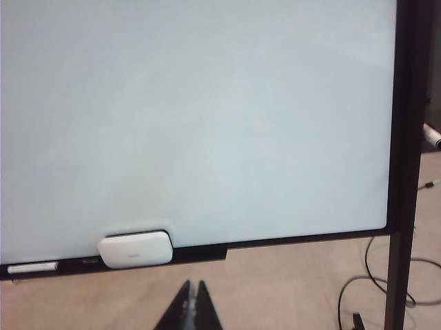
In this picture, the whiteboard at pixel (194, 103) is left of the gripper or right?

left

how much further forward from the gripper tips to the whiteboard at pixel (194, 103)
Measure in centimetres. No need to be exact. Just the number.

37

